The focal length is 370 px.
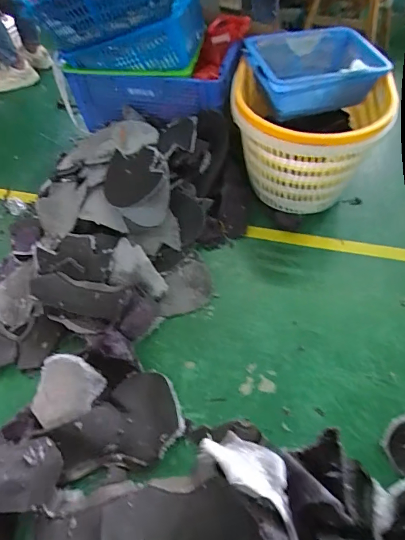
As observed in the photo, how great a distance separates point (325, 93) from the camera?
3.291ft

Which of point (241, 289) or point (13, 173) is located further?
point (13, 173)

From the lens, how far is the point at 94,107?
55.71 inches

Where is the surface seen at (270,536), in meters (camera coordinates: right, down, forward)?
(0.104, 0.408, 0.562)

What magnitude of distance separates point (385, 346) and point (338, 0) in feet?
4.825

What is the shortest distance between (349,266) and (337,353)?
0.876 ft

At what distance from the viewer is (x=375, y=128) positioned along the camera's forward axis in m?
0.900

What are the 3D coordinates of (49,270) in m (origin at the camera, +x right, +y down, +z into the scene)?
(-0.441, 0.001, 1.057)

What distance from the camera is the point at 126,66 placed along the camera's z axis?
3.735ft

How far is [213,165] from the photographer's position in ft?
3.732

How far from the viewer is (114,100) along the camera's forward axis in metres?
1.313

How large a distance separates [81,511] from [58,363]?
0.315 m

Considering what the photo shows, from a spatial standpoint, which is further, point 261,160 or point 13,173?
point 13,173

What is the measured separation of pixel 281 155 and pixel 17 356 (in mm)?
911

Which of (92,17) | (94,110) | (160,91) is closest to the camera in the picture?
(92,17)

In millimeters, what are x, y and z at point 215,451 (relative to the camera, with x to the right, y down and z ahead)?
(24, 334, 674)

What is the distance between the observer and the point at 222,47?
1.167 metres

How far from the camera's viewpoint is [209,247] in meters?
1.154

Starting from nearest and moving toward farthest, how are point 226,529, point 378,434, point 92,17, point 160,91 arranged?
point 226,529 → point 378,434 → point 92,17 → point 160,91

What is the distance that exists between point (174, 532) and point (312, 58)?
48.30 inches

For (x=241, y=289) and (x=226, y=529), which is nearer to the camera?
(x=226, y=529)

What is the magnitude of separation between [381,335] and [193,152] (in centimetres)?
72.5

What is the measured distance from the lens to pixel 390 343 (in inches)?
36.32
